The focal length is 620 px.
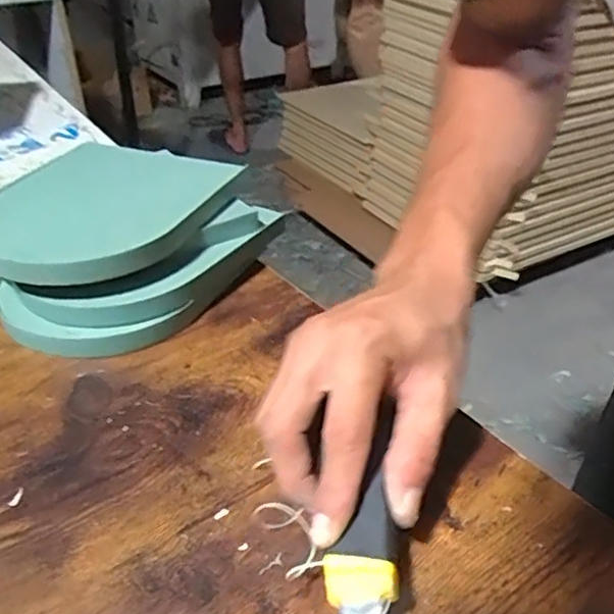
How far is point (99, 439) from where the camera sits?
329mm

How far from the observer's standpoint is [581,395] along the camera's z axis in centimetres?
155.9

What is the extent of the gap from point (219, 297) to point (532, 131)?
226mm

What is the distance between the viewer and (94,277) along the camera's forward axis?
0.377 metres

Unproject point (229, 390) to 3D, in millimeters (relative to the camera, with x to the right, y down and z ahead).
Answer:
(-46, 50, 364)

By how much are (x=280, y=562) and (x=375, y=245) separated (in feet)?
6.294

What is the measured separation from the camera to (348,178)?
2.254 m

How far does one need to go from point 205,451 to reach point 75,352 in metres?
0.118

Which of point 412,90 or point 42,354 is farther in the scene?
point 412,90

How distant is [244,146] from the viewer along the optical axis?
2.889 m

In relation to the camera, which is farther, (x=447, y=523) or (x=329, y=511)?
(x=447, y=523)

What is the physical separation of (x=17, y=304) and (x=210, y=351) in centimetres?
13.5

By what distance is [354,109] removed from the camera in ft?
7.365

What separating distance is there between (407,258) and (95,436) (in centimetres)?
19.4

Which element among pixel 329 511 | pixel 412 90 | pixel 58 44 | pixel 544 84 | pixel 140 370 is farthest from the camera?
pixel 412 90

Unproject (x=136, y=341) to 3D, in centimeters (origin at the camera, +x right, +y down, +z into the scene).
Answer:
(-10.8, 2.2, 39.1)

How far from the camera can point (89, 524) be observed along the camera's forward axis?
0.285 metres

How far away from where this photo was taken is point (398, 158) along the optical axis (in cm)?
200.8

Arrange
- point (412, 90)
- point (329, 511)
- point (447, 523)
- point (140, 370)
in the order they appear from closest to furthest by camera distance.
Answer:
1. point (329, 511)
2. point (447, 523)
3. point (140, 370)
4. point (412, 90)

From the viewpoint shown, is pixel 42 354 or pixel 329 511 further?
pixel 42 354

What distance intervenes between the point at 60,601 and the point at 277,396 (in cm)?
13.1

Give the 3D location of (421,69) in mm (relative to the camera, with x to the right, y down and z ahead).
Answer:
(331, -675, 1914)

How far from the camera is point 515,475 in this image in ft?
1.033
